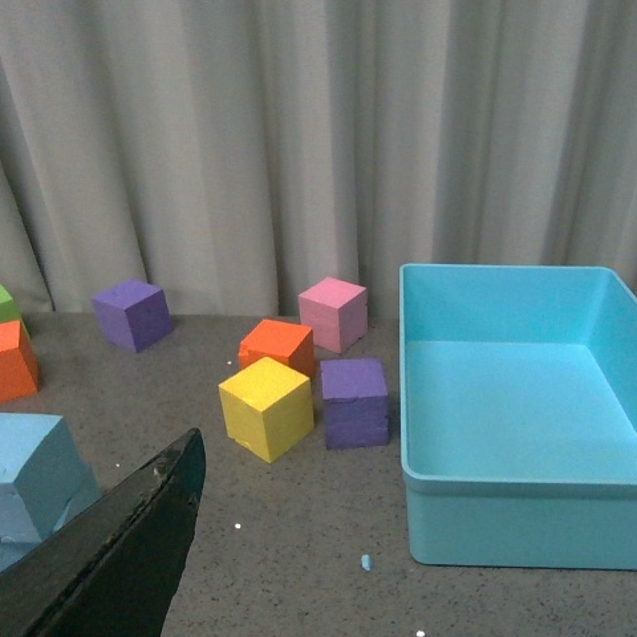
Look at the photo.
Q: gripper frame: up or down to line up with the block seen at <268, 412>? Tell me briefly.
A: Go down.
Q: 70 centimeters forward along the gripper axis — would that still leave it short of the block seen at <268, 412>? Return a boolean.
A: false
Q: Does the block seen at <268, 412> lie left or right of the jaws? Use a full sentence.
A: For alignment with the block seen at <268, 412>, the direction of travel is left.
